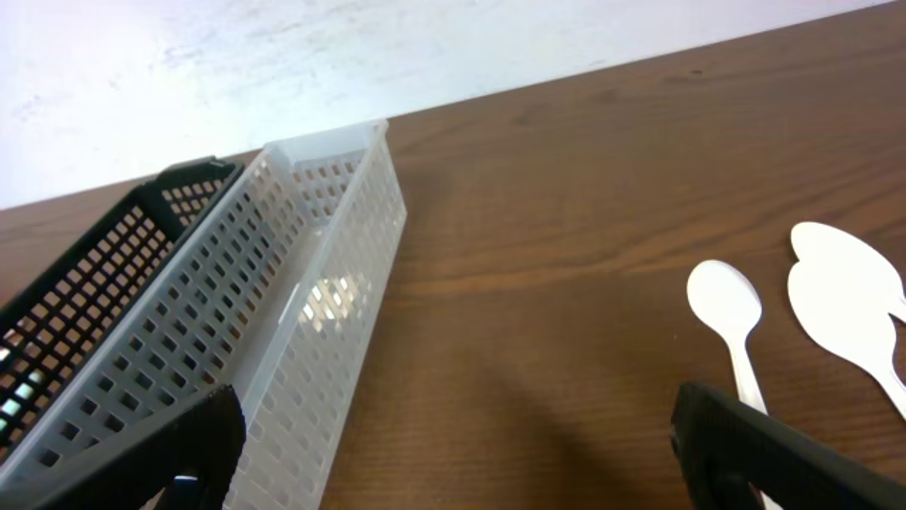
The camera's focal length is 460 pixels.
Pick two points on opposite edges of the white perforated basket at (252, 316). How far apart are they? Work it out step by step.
Actual span ~ 15.2 cm
Edge pixels: (159, 276), (342, 426)
Span in pixels = sqrt((342 - 159)**2 + (426 - 276)**2) = 237 px
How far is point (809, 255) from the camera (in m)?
0.275
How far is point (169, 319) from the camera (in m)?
0.290
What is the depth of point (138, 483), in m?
0.070
